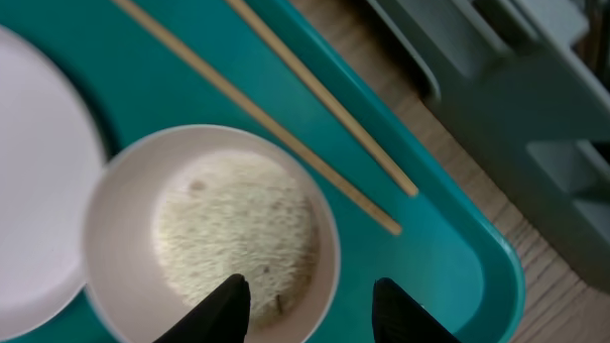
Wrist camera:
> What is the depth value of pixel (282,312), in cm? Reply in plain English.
Measured from the camera, pixel (282,312) is 17.8 centimetres away.
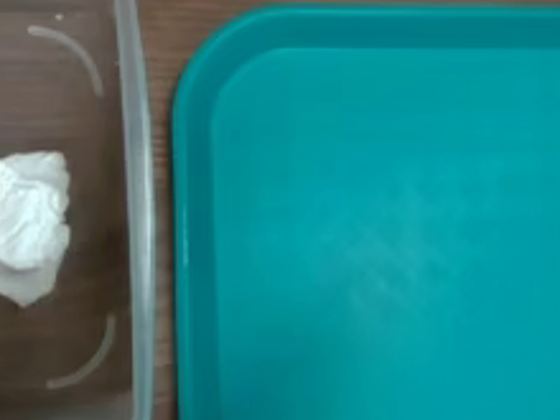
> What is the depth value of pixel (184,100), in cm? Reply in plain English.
Measured from the camera, pixel (184,100) is 34.0 centimetres away.
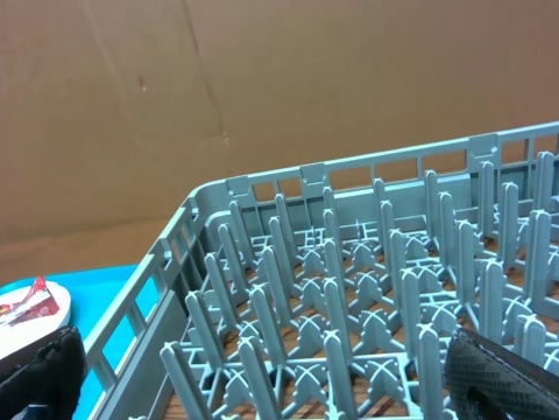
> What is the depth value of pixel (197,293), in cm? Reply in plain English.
Measured from the camera, pixel (197,293) is 28.3 centimetres away.
